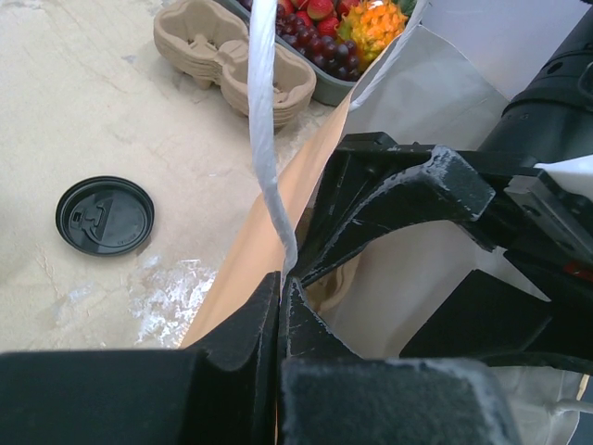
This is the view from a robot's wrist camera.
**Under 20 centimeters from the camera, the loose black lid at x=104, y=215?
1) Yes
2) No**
2) No

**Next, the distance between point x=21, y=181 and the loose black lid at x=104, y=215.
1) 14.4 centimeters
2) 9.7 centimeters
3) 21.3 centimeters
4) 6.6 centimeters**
2) 9.7 centimeters

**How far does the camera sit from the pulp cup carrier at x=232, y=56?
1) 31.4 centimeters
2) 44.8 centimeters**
2) 44.8 centimeters

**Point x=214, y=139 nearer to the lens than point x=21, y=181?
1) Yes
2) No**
2) No

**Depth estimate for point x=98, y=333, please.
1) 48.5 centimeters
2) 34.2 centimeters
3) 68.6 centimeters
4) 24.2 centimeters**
2) 34.2 centimeters

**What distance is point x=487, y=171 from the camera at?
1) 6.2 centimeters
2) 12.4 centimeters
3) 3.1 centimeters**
2) 12.4 centimeters

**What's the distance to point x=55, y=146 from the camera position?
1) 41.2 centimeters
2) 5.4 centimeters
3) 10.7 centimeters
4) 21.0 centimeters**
1) 41.2 centimeters

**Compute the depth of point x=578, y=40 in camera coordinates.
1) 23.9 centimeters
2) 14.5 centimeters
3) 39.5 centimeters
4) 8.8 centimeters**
2) 14.5 centimeters

